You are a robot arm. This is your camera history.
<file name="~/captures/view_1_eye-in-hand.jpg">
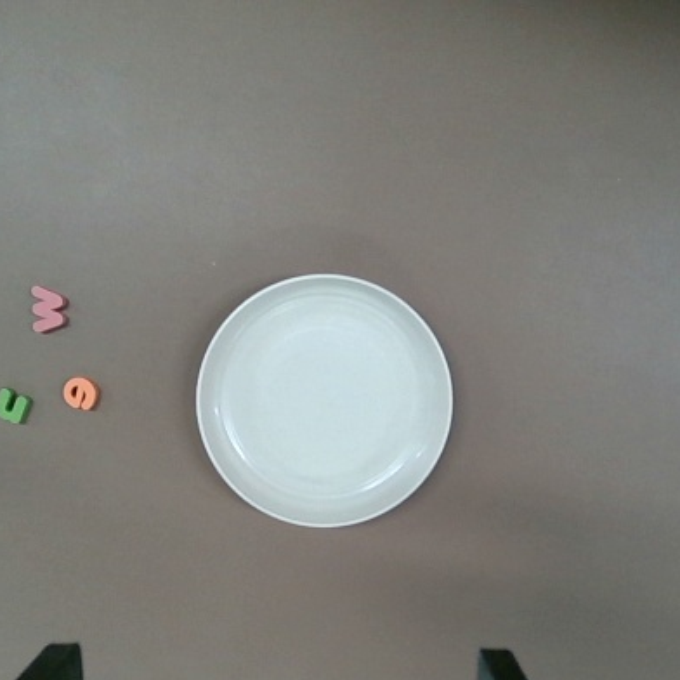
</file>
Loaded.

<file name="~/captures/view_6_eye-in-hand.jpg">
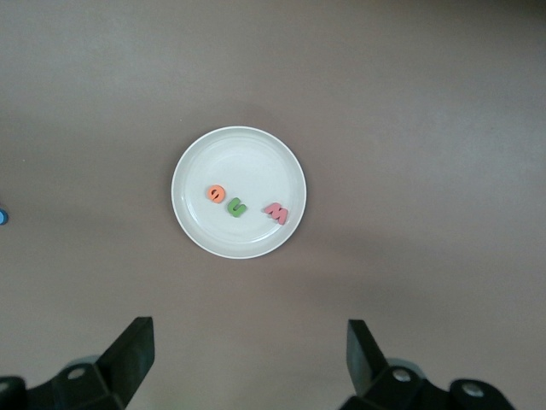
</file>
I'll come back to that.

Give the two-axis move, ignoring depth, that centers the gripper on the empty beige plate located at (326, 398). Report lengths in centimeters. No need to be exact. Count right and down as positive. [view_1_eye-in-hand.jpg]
1, -3
